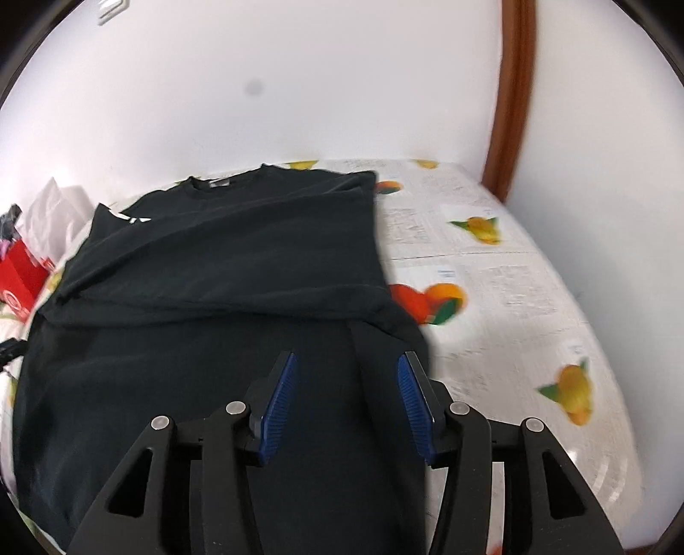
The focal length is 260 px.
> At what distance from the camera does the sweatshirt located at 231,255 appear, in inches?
10.5 inches.
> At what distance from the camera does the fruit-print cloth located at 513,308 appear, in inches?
8.9 inches.
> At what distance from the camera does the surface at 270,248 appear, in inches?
10.6 inches.
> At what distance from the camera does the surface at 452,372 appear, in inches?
7.4 inches.
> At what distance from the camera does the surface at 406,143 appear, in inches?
18.2 inches.
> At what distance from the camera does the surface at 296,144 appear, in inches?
17.4 inches.
